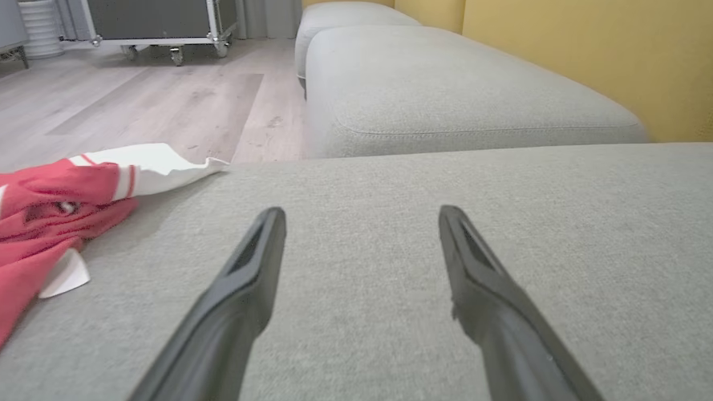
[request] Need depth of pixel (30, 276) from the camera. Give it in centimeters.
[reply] 21.1 cm
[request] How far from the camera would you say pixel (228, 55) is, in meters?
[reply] 2.673 m
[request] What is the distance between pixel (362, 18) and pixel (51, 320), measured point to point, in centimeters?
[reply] 176.5 cm
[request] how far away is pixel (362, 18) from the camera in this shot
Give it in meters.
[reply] 1.724 m
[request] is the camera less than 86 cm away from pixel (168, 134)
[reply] no
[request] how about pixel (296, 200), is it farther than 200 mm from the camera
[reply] yes
